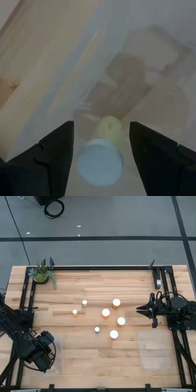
Q: How far to the side of the end effector does the small whitish bottle located at column 101, row 149 lie in cm?
A: 0.3 centimeters left.
Q: What's the range from the camera to the small whitish bottle located at column 101, row 149 in cm?
A: Looks like 9.3 centimeters.
